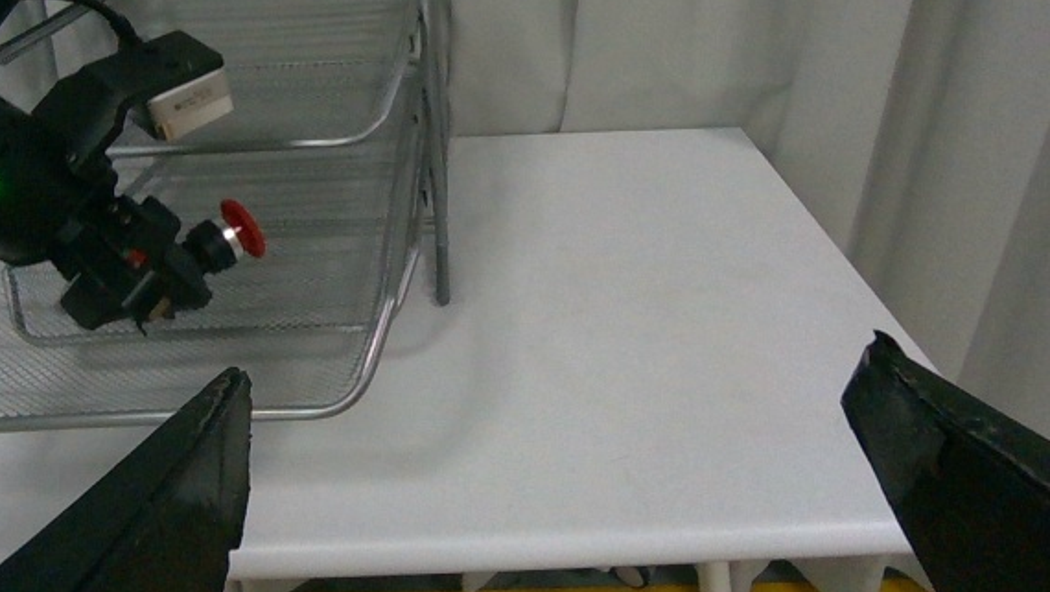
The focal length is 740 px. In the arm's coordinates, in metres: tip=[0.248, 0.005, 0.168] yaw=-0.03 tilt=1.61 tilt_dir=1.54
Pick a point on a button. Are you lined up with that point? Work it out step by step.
Button: pixel (244, 231)
Going straight down, the gripper lands: below the image
Offset right in the image ≈ -0.131 m
Offset up in the image ≈ 0.270 m
Image right, in the arm's axes = (cos(yaw), sin(yaw)) = (cos(-0.03), sin(-0.03)) = (1.000, -0.030)
Image up, in the arm's axes = (-sin(yaw), cos(yaw)) = (0.030, 1.000)
Move = offset right × image right + offset up × image up = -0.131 × (1.000, -0.030) + 0.270 × (0.030, 1.000) = (-0.123, 0.274) m
New position = tip + move = (0.248, 0.005) + (-0.123, 0.274) = (0.125, 0.279) m
Length of the move = √((-0.123)² + 0.274²) = 0.300 m
Lined up (within 0.02 m)? 0.300 ≥ 0.02, so no
